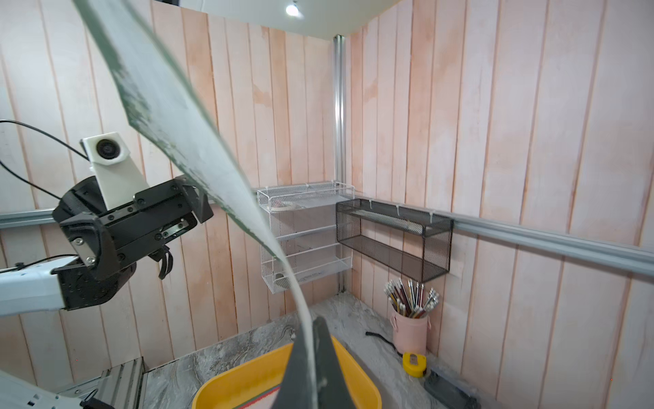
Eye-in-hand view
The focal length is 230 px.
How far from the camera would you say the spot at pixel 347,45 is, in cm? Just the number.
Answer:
81.9
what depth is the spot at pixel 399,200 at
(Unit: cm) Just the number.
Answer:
71.5
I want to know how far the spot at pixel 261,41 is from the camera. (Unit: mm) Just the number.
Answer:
731
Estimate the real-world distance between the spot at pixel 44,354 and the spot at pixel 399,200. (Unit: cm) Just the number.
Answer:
101.9
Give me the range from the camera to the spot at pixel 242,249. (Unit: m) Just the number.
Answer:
0.766
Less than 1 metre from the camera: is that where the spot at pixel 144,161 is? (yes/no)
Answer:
yes
